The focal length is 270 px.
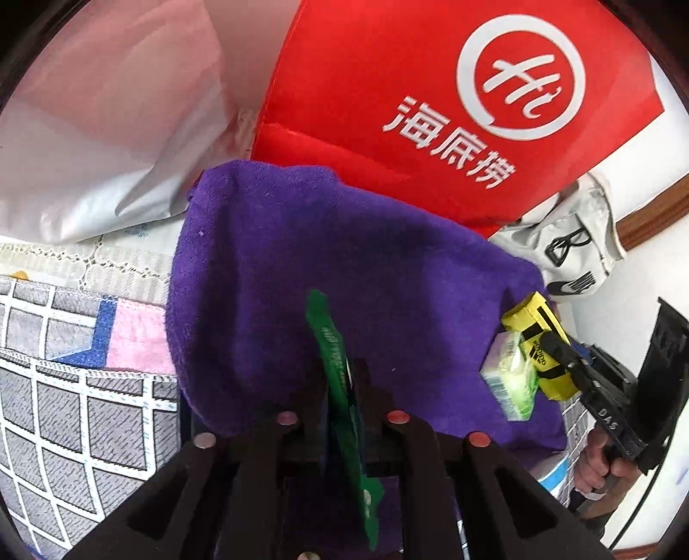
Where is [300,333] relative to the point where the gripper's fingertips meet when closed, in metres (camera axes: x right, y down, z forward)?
(-0.021, -0.016, 0.010)

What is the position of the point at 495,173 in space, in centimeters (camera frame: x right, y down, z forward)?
(10.6, -8.6, 14.4)

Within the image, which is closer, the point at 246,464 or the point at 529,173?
the point at 246,464

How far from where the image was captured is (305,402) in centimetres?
8.7

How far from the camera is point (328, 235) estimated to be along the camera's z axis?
160 millimetres

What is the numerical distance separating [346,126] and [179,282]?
117mm

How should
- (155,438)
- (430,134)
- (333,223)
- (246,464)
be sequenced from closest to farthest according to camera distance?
(246,464) → (155,438) → (430,134) → (333,223)

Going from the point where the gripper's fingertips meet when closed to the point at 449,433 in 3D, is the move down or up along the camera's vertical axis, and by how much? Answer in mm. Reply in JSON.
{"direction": "down", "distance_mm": 63}

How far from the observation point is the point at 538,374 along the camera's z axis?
19.5cm

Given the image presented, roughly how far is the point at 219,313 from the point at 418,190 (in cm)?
14.8

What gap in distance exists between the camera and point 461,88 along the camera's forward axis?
0.299 ft

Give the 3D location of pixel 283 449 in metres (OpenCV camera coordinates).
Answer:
(-0.016, 0.043, 0.067)

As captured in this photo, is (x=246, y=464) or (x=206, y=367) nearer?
(x=246, y=464)

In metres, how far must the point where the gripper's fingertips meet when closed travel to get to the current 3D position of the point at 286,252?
0.071

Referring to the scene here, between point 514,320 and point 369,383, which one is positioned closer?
point 369,383

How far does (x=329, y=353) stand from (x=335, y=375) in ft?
0.036

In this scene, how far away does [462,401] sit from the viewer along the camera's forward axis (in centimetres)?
17.9

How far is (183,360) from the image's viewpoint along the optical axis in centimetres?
8.5

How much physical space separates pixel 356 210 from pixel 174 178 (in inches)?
4.28

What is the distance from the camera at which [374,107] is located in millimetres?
111

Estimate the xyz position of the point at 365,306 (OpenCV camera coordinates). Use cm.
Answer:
(1.6, 0.4, 16.8)

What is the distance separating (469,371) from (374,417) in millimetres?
147

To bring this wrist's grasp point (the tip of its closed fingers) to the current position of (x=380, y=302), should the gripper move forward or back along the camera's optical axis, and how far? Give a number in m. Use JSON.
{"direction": "forward", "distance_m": 0.044}

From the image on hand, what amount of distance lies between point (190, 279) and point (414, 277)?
15.3 cm

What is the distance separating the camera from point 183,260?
0.322 ft

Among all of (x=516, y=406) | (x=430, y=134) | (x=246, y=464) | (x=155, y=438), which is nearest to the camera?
(x=246, y=464)

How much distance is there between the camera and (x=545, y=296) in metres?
0.243
